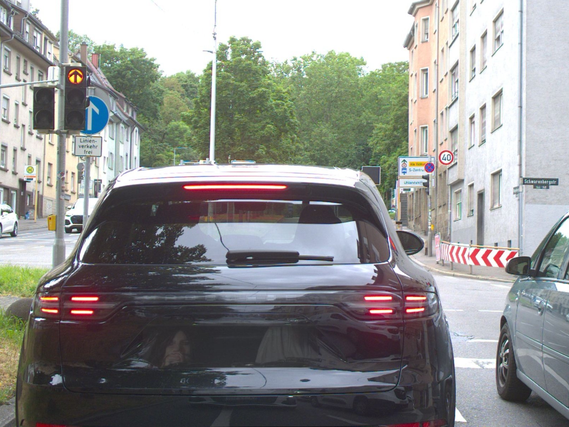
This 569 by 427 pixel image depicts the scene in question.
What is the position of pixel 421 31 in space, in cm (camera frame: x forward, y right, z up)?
(7239, 817, 1076)

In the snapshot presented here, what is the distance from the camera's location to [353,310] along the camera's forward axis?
4.92 m

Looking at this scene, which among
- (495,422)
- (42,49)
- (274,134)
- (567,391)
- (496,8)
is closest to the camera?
(567,391)

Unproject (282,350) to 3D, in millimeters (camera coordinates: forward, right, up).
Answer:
(4903, -7, -547)

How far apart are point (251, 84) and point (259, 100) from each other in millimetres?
883

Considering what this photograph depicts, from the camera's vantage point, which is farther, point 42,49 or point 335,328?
point 42,49

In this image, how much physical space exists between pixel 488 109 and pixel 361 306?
4231 centimetres

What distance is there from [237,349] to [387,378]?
0.64 meters

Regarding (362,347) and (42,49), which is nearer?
(362,347)

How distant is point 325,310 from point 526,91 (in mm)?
34147

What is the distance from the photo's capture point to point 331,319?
4.98m

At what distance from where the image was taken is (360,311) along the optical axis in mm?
5039

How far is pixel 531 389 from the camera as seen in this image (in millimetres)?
9042

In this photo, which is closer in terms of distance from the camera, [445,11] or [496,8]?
[496,8]

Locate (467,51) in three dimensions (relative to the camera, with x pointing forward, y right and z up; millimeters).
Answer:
(51919, 7798, 6851)

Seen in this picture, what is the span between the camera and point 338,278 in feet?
16.2

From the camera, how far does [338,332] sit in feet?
16.2

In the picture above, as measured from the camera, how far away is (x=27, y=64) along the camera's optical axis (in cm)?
7676

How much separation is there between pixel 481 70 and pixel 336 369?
45.2 meters

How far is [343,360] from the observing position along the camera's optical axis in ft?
16.2

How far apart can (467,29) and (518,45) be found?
1334cm

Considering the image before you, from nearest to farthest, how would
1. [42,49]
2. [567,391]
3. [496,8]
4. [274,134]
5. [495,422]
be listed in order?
[567,391]
[495,422]
[496,8]
[274,134]
[42,49]

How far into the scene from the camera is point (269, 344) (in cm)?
477
